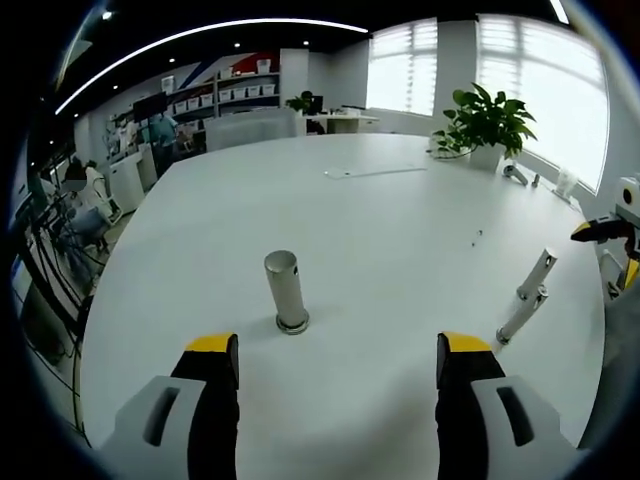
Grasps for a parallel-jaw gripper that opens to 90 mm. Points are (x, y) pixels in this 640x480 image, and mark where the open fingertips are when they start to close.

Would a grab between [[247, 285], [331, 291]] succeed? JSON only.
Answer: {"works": true}

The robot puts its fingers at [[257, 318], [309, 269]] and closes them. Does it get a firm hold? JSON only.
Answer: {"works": true}

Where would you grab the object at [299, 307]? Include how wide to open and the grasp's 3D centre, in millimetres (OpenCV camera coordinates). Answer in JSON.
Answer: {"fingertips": [[263, 284], [310, 304]], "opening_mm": 38, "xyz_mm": [-32, 33, 137]}

